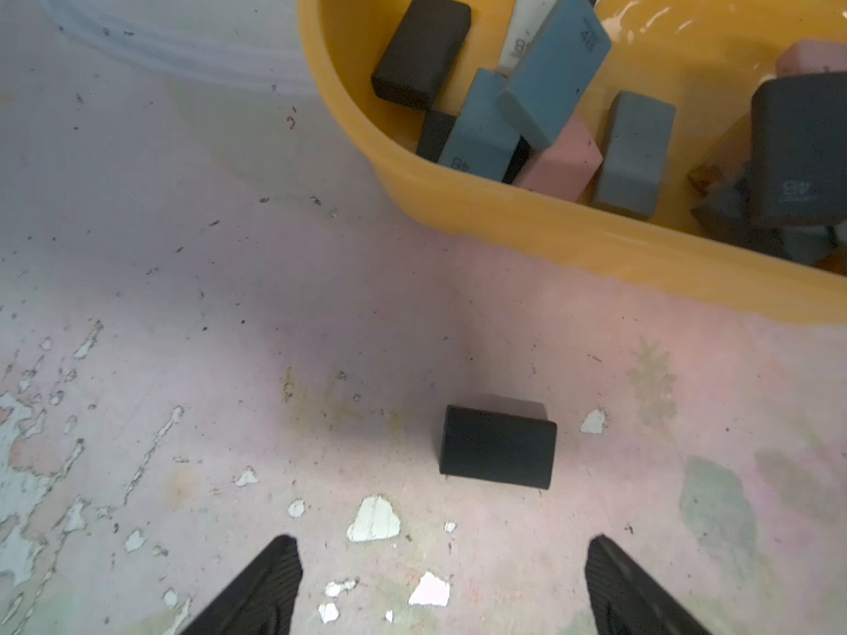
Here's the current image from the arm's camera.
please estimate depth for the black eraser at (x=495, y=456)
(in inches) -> 5.7 inches.
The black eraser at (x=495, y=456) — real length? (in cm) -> 4.4 centimeters.
